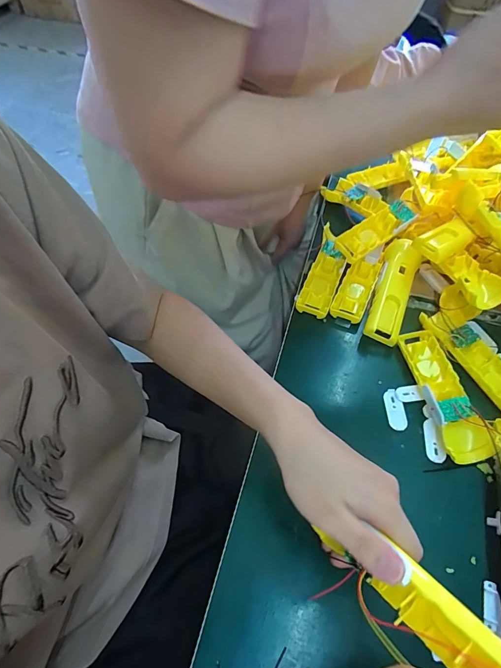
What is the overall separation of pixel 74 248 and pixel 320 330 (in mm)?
304

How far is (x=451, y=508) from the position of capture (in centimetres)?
33.9

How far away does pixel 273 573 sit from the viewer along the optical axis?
0.31m

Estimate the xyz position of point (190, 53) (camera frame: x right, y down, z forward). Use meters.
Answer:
(-0.036, -0.173, 0.268)

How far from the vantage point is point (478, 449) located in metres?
0.36

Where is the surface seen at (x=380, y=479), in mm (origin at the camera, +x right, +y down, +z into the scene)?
(91, 104, 251)

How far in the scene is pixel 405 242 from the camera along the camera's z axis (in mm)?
524

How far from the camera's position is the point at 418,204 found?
564 mm

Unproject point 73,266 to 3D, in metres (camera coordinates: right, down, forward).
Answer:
(-0.126, -0.045, 0.290)

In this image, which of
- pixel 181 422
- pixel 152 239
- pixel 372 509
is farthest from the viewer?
pixel 152 239

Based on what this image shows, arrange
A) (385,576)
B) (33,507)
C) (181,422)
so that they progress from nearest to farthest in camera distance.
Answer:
(385,576) < (33,507) < (181,422)

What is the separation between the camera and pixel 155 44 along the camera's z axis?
0.846 ft

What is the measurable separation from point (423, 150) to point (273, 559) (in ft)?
2.32

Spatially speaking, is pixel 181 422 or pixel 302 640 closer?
pixel 302 640

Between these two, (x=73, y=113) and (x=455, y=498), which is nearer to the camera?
(x=455, y=498)

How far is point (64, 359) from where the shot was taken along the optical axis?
27.0 cm

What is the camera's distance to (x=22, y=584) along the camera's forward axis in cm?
22.3

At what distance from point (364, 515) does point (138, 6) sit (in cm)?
32.7

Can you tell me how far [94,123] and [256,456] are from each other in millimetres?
426

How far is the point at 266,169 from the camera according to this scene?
31.8 centimetres

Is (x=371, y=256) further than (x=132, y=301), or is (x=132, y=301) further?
(x=371, y=256)

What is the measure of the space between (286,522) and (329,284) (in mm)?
313
